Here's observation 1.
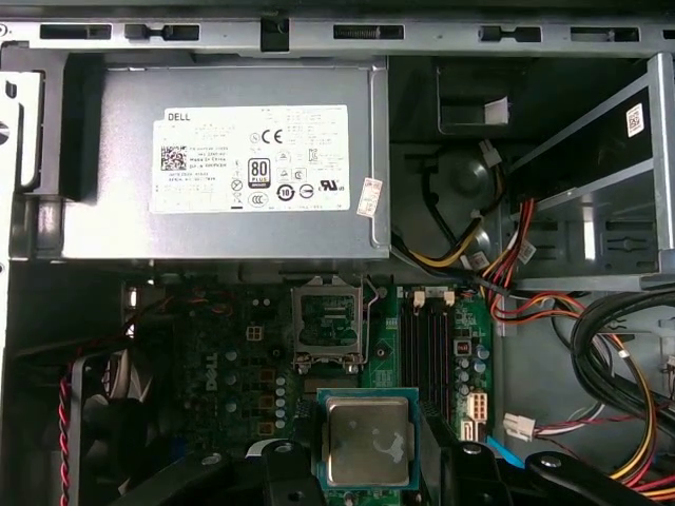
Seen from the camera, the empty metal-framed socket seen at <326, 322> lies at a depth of 29.8 cm.
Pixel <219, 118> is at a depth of 16.6 cm.
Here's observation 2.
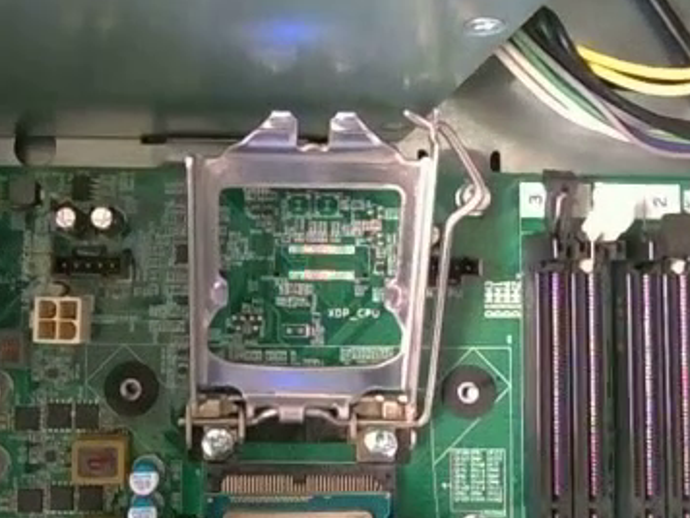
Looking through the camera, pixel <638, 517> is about 17.4 cm away.
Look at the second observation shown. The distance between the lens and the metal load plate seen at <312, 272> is 17.2 cm.
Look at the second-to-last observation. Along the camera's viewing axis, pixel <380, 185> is 16.5 cm out.
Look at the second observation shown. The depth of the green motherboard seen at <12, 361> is 15.9 cm.
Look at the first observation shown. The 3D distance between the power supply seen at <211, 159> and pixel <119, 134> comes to 3.8 cm.
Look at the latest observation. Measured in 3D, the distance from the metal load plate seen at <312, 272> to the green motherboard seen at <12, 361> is 6.9 cm.
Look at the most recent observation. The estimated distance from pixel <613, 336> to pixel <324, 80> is 9.2 cm.
